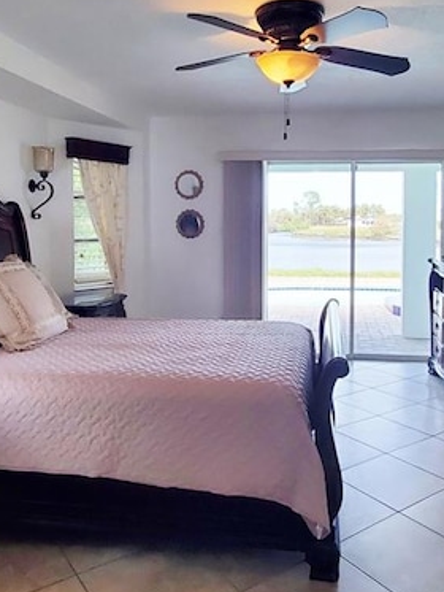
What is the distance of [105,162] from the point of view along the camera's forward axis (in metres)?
4.83

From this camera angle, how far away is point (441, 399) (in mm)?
4112

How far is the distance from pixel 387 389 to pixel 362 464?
1439mm

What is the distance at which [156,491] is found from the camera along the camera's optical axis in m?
2.34

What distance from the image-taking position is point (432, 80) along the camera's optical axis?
12.0 feet

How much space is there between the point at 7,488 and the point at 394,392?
120 inches

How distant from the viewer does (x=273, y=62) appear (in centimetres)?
228

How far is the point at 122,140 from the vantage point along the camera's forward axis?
5015mm

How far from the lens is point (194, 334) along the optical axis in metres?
3.14

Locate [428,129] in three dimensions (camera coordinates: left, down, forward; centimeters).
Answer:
(-210, -170, 475)

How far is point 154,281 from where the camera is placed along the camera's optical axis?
556cm

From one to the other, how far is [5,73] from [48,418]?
2125 millimetres

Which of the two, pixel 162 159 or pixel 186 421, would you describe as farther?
pixel 162 159

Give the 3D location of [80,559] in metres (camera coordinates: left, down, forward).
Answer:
(0.61, 1.14, 2.40)

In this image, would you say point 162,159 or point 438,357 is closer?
point 438,357

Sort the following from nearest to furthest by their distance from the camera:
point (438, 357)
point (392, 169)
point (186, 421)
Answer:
point (186, 421) → point (438, 357) → point (392, 169)

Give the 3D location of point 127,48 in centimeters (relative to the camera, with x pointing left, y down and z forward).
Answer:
(59, -160, 311)

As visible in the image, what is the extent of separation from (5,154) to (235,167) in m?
2.28

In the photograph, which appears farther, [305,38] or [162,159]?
[162,159]

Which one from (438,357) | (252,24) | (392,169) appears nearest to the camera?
(252,24)

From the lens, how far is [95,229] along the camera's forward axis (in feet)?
16.0

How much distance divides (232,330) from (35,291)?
1253 millimetres

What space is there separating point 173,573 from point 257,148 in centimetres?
403
